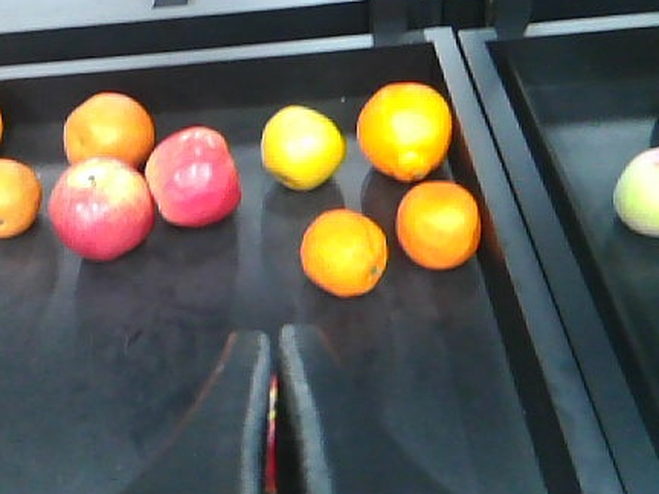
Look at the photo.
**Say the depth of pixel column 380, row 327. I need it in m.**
0.653 m.

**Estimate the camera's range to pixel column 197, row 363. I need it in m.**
0.634 m.

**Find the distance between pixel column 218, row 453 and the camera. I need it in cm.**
8.2 cm.

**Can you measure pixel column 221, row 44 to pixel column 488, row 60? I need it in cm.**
33.3 cm.

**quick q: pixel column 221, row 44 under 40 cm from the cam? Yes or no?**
No.

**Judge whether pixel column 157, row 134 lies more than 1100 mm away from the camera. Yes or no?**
No.

